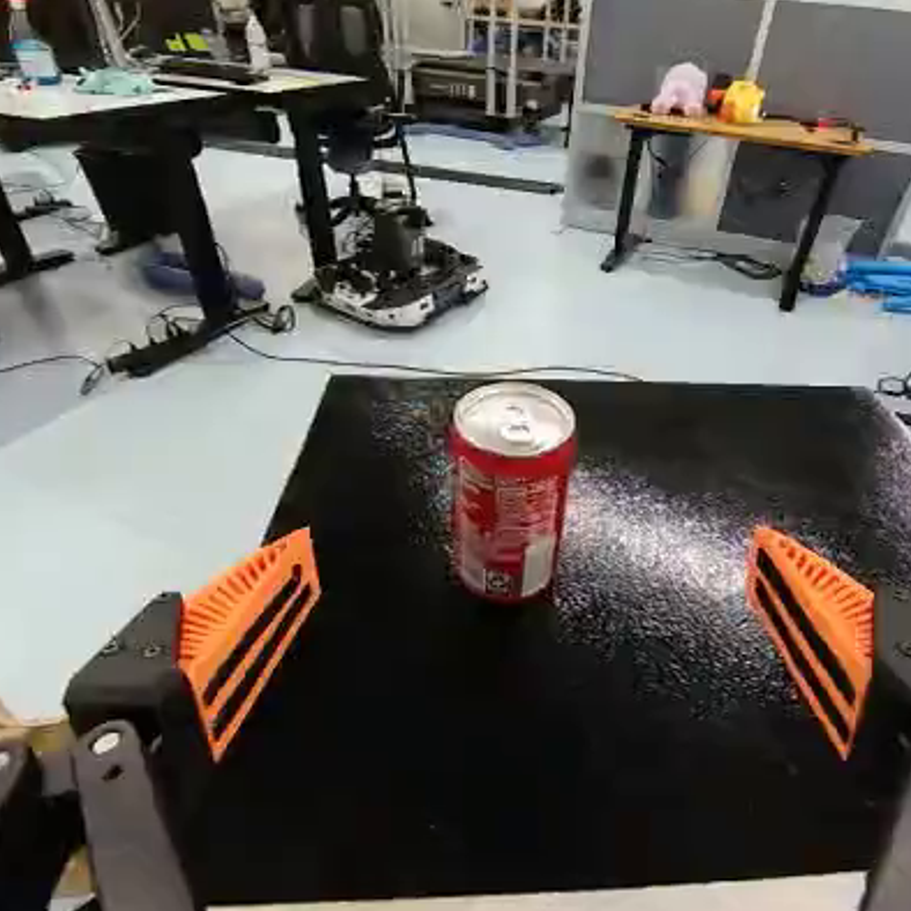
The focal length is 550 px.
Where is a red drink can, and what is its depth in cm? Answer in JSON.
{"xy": [514, 495], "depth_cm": 25.5}
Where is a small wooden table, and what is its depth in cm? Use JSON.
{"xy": [745, 132], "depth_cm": 225.6}
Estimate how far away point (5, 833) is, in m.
0.092
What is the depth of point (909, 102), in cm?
249.1
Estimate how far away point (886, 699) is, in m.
0.112
